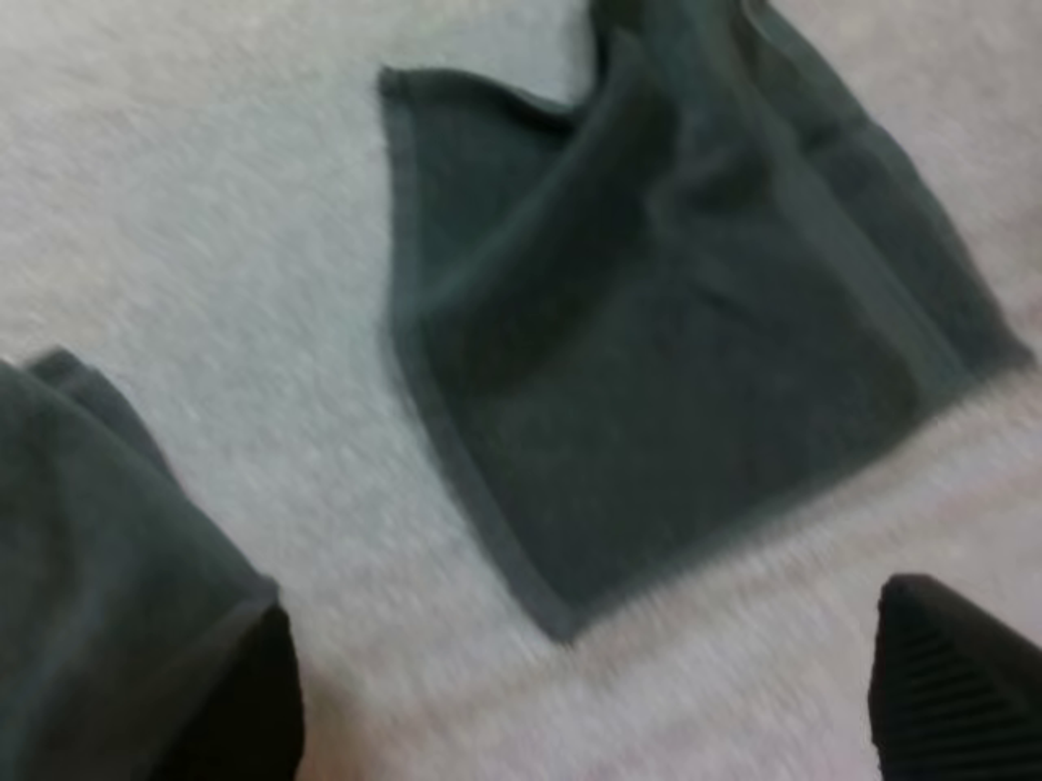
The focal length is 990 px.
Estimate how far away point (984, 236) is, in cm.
48.5
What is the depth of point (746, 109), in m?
0.497
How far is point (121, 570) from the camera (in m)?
0.341
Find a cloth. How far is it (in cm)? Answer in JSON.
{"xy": [686, 293], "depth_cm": 45.5}
